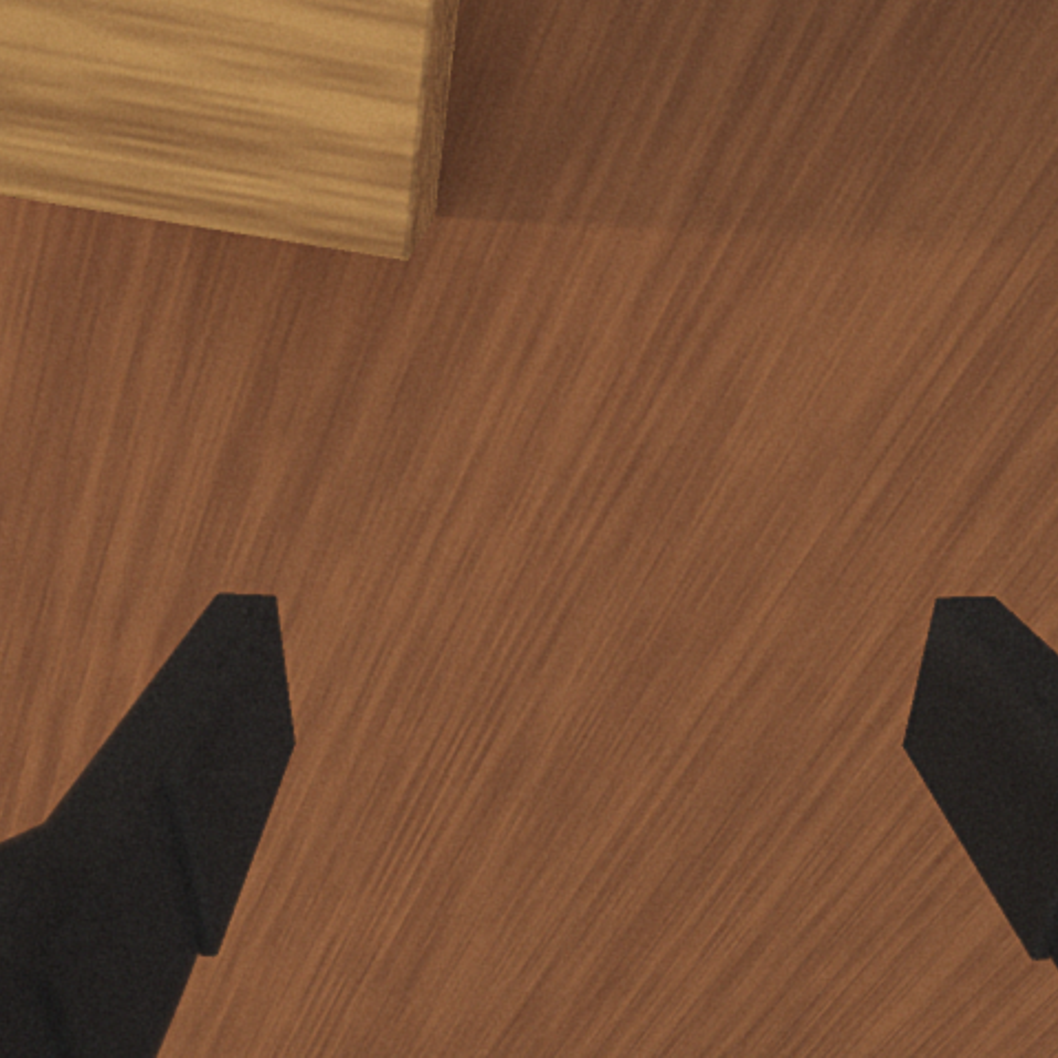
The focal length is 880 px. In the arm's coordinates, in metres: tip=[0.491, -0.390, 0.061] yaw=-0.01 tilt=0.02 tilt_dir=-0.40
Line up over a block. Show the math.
Block: pixel (226, 111)
Where the gripper would land: (555, 410)
Offset right in the picture ≈ -0.051 m
Offset up in the picture ≈ 0.063 m
Picture right, in the arm's axes = (cos(yaw), sin(yaw)) = (cos(-0.01), sin(-0.01)) = (1.000, -0.010)
Picture up, in the arm's axes = (-sin(yaw), cos(yaw)) = (0.010, 1.000)
Move = offset right × picture right + offset up × picture up = -0.051 × (1.000, -0.010) + 0.063 × (0.010, 1.000) = (-0.050, 0.064) m
New position = tip + move = (0.491, -0.390) + (-0.050, 0.064) = (0.441, -0.326) m
Distance to move = √((-0.050)² + 0.064²) = 0.081 m
Lined up before moving (within 0.02 m)? 0.081 ≥ 0.02, so no
